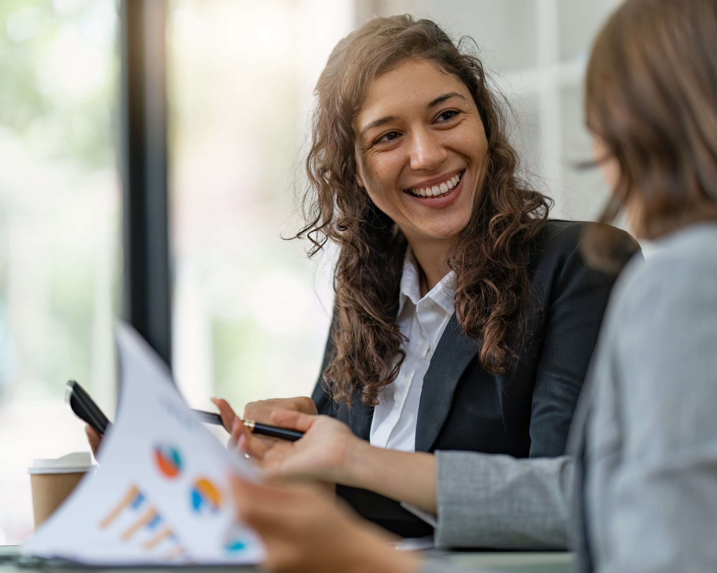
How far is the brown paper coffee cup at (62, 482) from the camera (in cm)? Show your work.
Endpoints: (91, 454), (33, 517)
True size ≈ 7.9 cm
Size in pixels = sqrt((91 - 33)^2 + (517 - 454)^2) = 86 px
Focal length ≈ 1860 px
Depth = focal length * true size / size in pixels = 1860 * 7.9 / 86 = 170.9 cm
